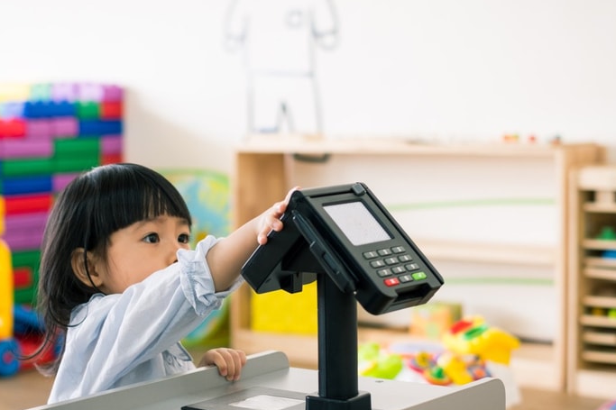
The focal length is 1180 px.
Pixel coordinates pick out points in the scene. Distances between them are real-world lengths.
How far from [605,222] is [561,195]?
0.26 metres

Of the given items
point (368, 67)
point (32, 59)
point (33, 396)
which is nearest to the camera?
point (33, 396)

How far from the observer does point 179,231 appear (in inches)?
74.4

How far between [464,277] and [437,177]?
0.42m

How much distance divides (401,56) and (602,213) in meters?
1.07

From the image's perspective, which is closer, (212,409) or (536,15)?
(212,409)

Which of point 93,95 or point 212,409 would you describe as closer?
point 212,409

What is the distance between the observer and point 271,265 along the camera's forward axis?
4.41 ft

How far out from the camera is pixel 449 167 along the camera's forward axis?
4746mm

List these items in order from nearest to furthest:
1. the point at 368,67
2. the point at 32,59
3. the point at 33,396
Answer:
the point at 33,396 < the point at 368,67 < the point at 32,59

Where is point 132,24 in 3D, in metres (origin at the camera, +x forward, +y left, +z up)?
(5.56, 0.83, 0.85)

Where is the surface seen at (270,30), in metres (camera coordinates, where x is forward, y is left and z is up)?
(5.16, 0.17, 0.76)

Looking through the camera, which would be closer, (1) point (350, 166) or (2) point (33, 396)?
(2) point (33, 396)

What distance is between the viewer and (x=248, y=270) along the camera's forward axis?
1356 mm

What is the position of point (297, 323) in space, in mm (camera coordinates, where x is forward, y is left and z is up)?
(4772, 44, -480)

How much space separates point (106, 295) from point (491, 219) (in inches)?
118

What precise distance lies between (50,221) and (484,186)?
2994 millimetres

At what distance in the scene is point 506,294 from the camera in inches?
183

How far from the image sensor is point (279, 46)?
5136 mm

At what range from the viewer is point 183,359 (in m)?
1.88

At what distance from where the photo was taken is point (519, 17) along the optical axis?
15.0 feet

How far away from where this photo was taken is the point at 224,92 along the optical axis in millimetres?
5305

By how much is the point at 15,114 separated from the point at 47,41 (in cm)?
82
